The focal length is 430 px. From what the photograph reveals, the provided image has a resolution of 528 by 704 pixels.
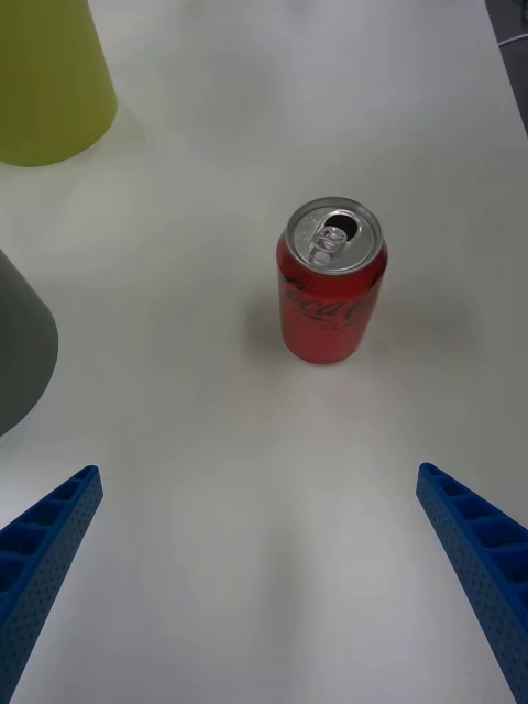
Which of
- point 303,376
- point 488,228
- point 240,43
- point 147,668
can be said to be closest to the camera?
point 147,668

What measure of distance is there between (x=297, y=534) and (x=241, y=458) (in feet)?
0.213

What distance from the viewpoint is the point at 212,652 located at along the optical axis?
0.268 meters

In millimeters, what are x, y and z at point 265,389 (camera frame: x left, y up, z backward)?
(-3, -28, -336)

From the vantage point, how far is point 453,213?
0.392 metres

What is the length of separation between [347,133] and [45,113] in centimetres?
29.8

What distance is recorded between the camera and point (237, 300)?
37.1 cm

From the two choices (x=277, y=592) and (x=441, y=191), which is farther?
(x=441, y=191)

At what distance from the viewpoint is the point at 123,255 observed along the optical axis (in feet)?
1.314

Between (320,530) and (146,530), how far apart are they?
12.0cm

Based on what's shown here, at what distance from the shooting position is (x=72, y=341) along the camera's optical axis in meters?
0.368

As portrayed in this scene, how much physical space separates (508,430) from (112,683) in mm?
312

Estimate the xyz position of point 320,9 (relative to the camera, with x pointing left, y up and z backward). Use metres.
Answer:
(-0.073, 0.431, -0.535)

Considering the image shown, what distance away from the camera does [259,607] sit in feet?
0.905

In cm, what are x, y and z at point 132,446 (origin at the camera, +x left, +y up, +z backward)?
(9.8, -6.9, -32.6)

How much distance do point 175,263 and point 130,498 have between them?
20.5cm

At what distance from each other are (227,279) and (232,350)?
69mm

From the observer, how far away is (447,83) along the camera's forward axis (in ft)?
1.524

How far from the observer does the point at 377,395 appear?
32.7cm

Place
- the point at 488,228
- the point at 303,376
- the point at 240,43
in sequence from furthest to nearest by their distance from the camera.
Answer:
the point at 240,43, the point at 488,228, the point at 303,376

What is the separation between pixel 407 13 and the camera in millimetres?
519

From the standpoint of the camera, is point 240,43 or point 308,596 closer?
point 308,596

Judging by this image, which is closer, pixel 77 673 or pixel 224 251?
pixel 77 673
